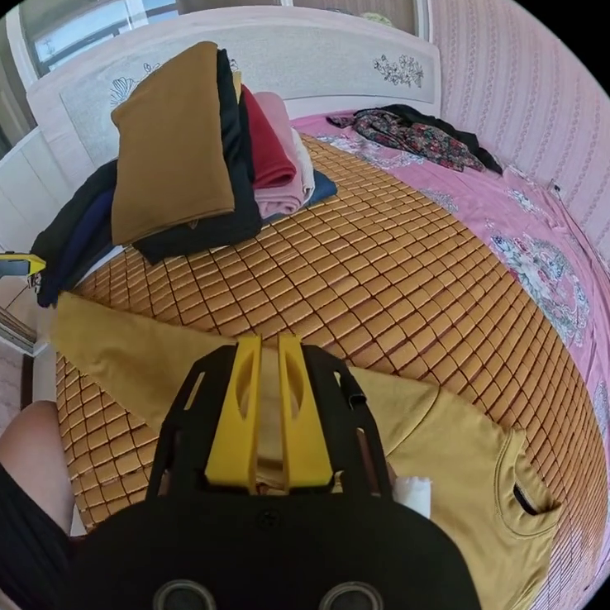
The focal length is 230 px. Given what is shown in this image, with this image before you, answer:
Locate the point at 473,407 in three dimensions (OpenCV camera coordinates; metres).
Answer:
(0.209, 0.113, 0.225)

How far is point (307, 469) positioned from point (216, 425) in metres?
0.032

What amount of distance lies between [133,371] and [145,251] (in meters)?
0.197

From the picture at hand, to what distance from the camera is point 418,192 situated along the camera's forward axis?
1.544ft

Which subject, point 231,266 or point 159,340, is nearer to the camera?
point 159,340

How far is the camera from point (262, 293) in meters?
0.304

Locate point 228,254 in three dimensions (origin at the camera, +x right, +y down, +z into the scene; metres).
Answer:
(-0.118, -0.082, 0.349)

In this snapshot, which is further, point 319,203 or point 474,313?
point 319,203

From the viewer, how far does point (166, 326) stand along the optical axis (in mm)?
273

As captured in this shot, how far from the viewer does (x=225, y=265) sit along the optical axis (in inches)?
13.18

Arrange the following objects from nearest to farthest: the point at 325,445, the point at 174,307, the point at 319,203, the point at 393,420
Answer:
the point at 325,445, the point at 393,420, the point at 174,307, the point at 319,203

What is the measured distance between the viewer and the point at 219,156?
0.230 metres

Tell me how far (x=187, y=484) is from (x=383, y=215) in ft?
1.499

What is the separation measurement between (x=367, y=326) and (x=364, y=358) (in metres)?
0.041

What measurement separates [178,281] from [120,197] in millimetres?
171

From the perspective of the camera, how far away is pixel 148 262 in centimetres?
34.6

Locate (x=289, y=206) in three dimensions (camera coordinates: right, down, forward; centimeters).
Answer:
(-2.0, -15.1, 34.1)

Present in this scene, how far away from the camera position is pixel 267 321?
0.921ft

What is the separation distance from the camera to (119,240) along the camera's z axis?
28.4 centimetres

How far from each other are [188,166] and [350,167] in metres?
0.412

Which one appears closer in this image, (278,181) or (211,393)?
(211,393)

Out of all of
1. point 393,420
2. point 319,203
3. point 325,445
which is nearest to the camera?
point 325,445

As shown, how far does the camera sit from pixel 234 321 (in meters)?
0.280
